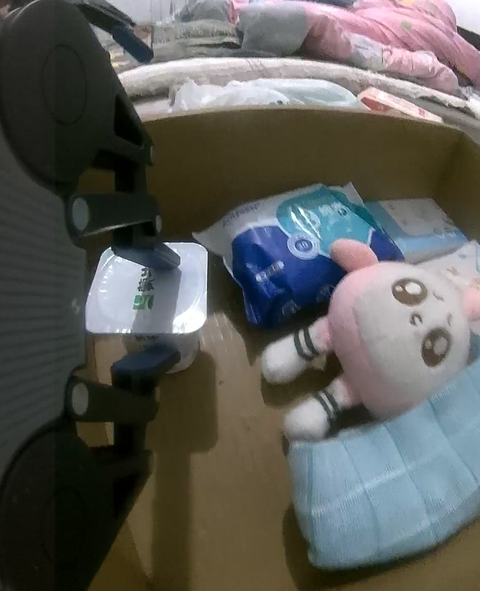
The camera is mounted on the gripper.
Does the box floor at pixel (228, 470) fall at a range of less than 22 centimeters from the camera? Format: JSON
{"estimate": true}
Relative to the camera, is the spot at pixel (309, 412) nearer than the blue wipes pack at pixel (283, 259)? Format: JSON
{"estimate": true}
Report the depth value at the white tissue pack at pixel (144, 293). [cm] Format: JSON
{"estimate_cm": 13.0}
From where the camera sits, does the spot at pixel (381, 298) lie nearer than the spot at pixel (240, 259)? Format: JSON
{"estimate": true}
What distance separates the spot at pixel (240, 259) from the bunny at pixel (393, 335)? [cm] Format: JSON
{"estimate_cm": 10.3}
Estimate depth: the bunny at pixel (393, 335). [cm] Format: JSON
{"estimate_cm": 13.4}
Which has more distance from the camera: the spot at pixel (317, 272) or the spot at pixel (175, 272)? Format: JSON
{"estimate": "spot at pixel (317, 272)"}
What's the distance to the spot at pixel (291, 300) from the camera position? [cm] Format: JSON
{"estimate_cm": 18.7}
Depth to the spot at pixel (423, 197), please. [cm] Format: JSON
{"estimate_cm": 29.9}
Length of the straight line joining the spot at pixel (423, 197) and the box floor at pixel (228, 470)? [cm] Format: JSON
{"estimate_cm": 33.2}
